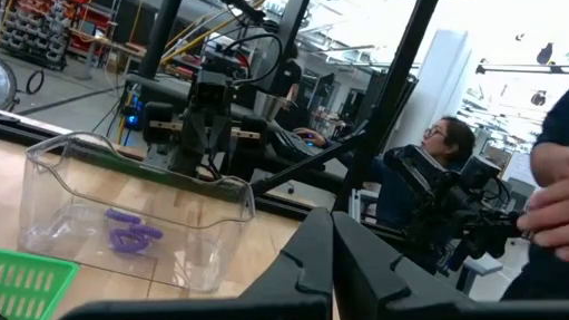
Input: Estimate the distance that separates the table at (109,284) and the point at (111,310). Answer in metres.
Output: 0.370
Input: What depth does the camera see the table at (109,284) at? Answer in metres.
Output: 0.356
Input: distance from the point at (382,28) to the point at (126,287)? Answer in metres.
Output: 4.424
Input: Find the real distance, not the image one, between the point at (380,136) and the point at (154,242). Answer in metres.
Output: 0.538
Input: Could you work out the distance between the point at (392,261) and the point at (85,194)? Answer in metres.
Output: 0.442
